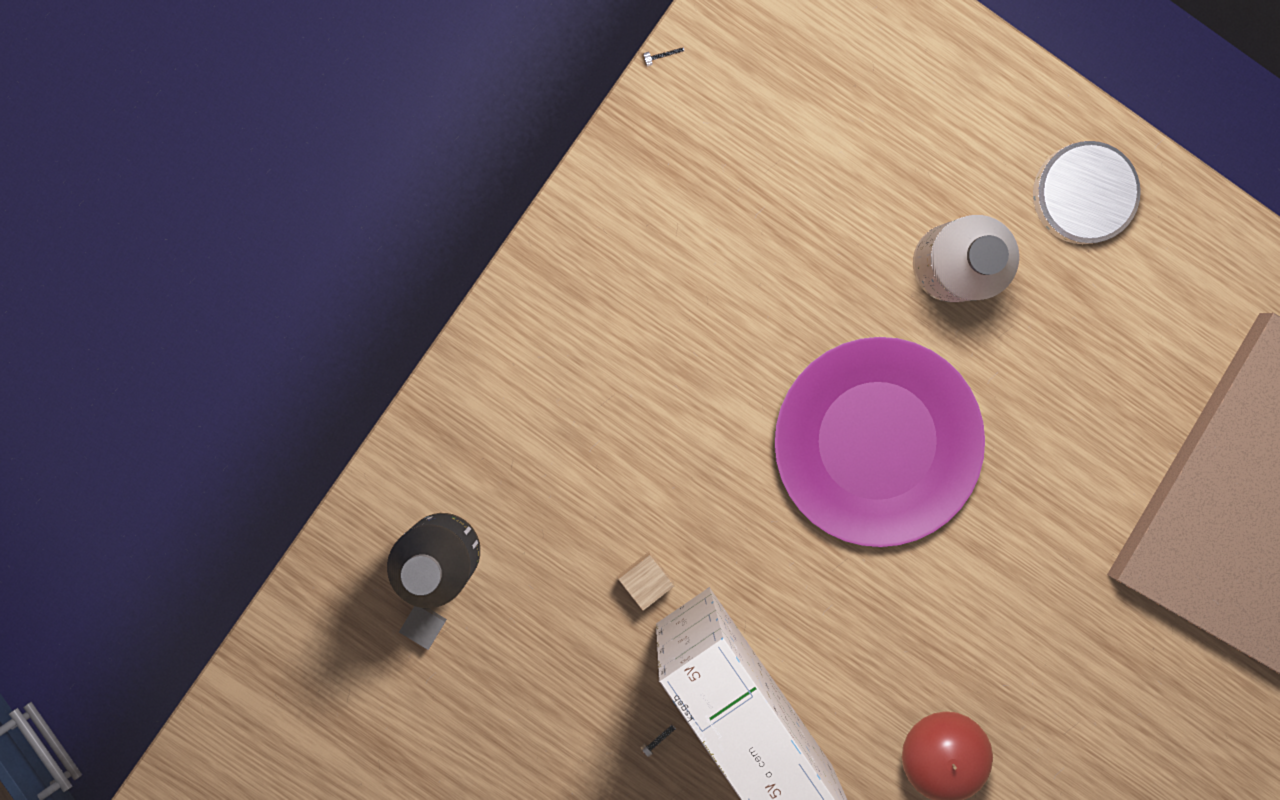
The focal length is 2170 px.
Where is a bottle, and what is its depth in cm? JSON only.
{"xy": [433, 560], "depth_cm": 166.3}
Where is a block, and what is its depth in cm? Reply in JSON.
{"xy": [423, 626], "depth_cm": 183.1}
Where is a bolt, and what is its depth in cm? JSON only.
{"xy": [656, 741], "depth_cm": 184.4}
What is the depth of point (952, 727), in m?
1.794
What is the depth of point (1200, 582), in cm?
180.5
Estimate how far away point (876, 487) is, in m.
1.841
